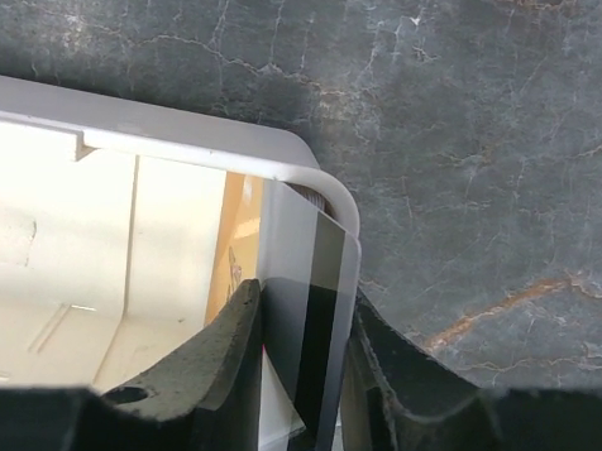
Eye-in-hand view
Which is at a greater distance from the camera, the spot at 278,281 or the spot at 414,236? spot at 414,236
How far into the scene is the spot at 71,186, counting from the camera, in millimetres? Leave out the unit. 197
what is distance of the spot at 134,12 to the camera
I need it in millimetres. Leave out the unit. 188
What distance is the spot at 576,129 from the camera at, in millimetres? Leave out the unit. 211
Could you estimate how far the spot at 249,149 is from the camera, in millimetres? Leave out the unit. 142
